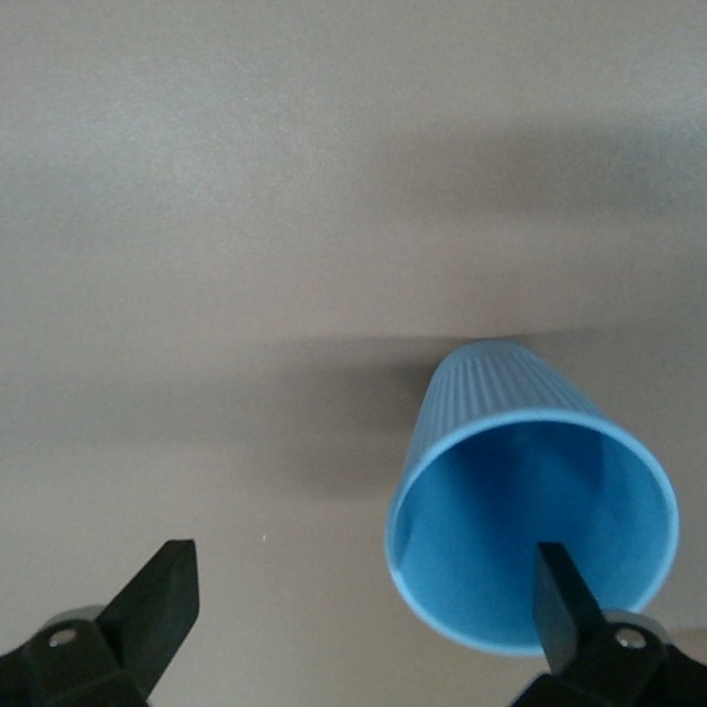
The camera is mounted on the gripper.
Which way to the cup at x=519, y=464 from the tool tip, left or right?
right
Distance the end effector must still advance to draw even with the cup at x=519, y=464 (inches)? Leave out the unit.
3.6
